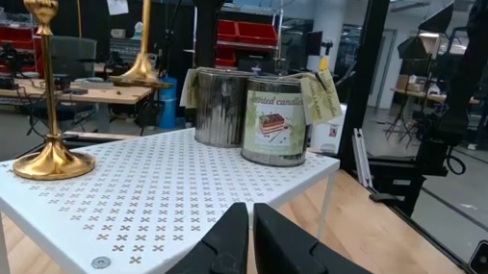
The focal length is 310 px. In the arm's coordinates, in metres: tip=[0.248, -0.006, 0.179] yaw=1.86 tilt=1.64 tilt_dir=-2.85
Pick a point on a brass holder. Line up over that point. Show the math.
Brass holder: at (57, 163)
Going straight down, the gripper lands: below the image
Offset right in the image: about -0.151 m
Offset up in the image: about 0.156 m
Image right, in the arm's axes = (cos(yaw), sin(yaw)) = (cos(1.86), sin(1.86)) = (-0.285, 0.958)
Image up, in the arm's axes = (-sin(yaw), cos(yaw)) = (-0.958, -0.285)
Move = offset right * image right + offset up * image up = -0.151 * (-0.285, 0.958) + 0.156 * (-0.958, -0.285) = (-0.106, -0.189) m
Target = tip + move = (0.248, -0.006) + (-0.106, -0.189) = (0.142, -0.195) m
Distance to move = sqrt((-0.106)^2 + (-0.189)^2) = 0.217 m
Lined up before moving (within 0.02 m)? 0.217 >= 0.02, so no
